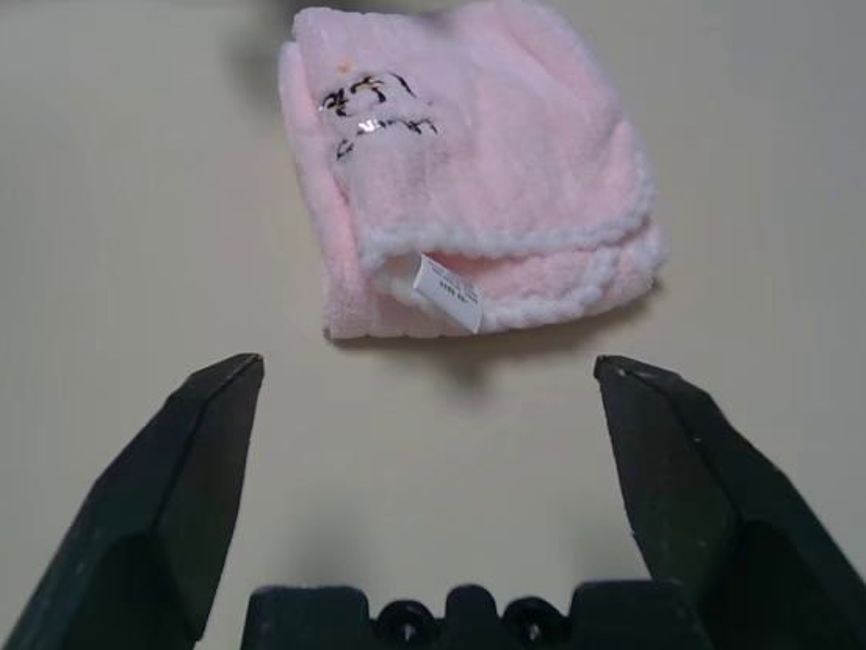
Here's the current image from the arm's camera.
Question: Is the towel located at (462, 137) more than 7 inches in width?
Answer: nope

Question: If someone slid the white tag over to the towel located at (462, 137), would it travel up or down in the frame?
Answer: up

